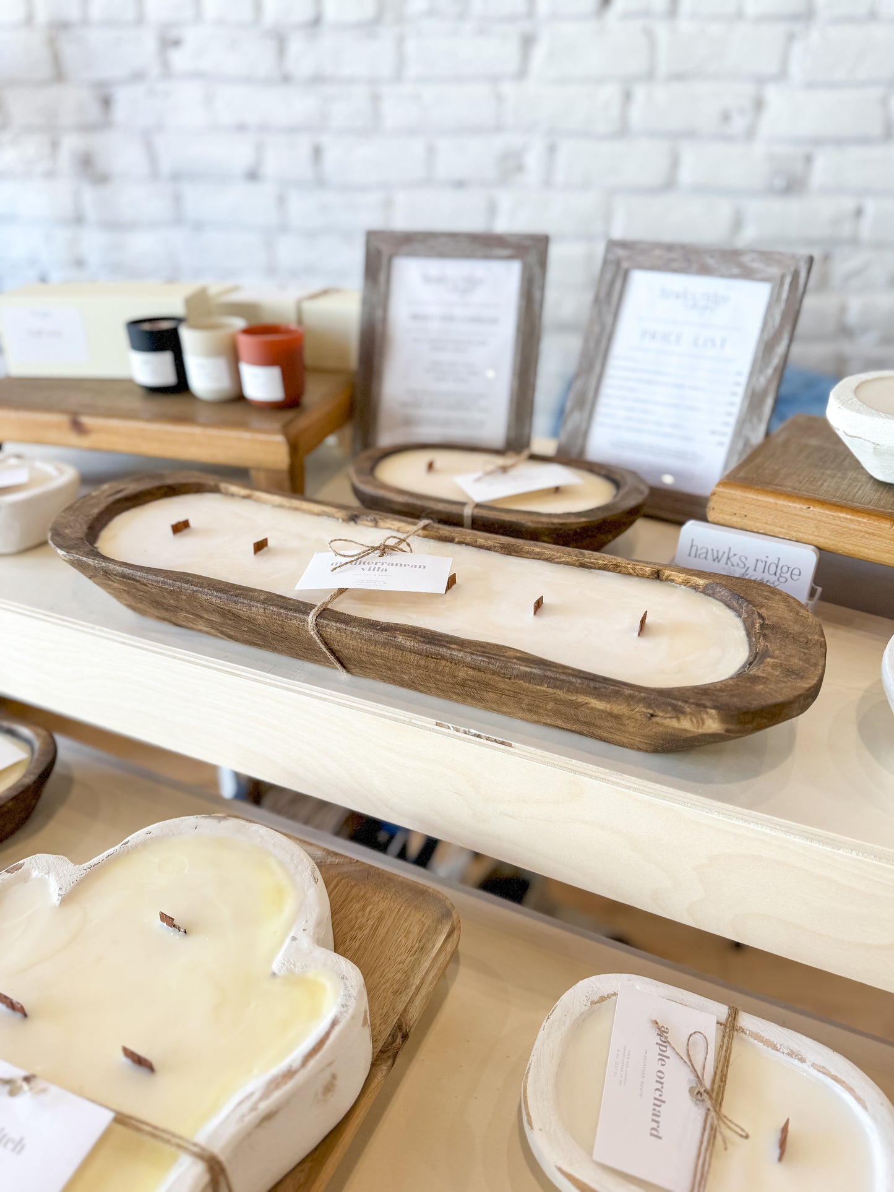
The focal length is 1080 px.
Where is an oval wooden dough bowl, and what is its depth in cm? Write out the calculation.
Position in the image: (455, 657)
Edge pixels: (50, 538), (813, 699)
Span in the image = √((813 - 50)² + (699 - 538)²) = 780 px
Physical span ≈ 44.3 cm
Depth = focal length × physical span / span in the image = 1080 × 44.3 / 780 = 61.3 cm
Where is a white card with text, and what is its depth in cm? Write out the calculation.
Position in the image: (378, 572)
Edge pixels: (302, 576), (450, 572)
Span in the image = √((450 - 302)² + (576 - 572)²) = 148 px
Physical span ≈ 9.2 cm
Depth = focal length × physical span / span in the image = 1080 × 9.2 / 148 = 67.1 cm
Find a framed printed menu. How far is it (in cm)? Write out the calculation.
Position in the image: (681, 365)
Edge pixels: (648, 510), (733, 250)
Span in the image = √((733 - 648)² + (510 - 250)²) = 274 px
Physical span ≈ 21.5 cm
Depth = focal length × physical span / span in the image = 1080 × 21.5 / 274 = 84.7 cm
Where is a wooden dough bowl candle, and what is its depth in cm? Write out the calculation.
Position in the image: (461, 627)
Edge pixels: (56, 526), (813, 686)
Span in the image = √((813 - 56)² + (686 - 526)²) = 774 px
Physical span ≈ 46.3 cm
Depth = focal length × physical span / span in the image = 1080 × 46.3 / 774 = 64.6 cm
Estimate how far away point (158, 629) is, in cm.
71.6
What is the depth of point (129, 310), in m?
0.97
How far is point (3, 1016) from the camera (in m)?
0.55
